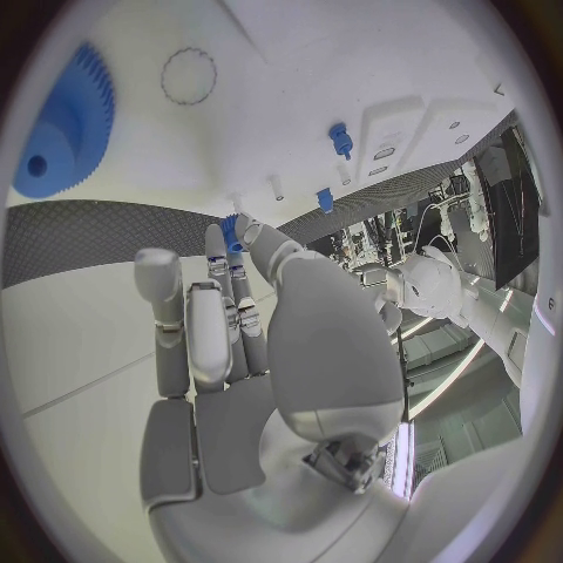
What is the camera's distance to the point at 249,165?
0.111 meters

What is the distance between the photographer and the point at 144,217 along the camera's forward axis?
114 mm

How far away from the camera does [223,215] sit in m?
0.179

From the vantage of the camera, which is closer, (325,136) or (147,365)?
(325,136)

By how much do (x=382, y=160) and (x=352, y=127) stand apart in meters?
0.072

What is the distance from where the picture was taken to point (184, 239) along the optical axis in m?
0.205

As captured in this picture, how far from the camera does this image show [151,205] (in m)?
0.105

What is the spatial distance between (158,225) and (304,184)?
0.168 metres

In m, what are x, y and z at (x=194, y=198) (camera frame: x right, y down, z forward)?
(-0.074, -0.060, 0.125)

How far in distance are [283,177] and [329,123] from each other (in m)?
0.065

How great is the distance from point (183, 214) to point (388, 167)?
24.6cm

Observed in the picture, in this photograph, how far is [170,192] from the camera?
102 millimetres

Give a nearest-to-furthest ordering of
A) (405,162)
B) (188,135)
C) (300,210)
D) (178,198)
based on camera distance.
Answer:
1. (188,135)
2. (178,198)
3. (405,162)
4. (300,210)

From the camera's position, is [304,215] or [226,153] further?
[304,215]

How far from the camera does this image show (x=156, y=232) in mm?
150

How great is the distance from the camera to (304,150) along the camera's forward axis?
4.43 inches

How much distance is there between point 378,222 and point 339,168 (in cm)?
70.2

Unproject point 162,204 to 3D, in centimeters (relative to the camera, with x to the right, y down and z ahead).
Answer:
(-9.9, -5.3, 11.0)

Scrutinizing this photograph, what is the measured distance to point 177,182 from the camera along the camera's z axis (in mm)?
95

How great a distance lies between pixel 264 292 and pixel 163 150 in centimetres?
127.5

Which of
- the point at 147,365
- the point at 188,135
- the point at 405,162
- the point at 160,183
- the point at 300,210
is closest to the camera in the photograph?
the point at 188,135

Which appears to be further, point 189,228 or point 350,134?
point 189,228

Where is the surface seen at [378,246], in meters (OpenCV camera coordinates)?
(0.480, -0.131, 0.654)
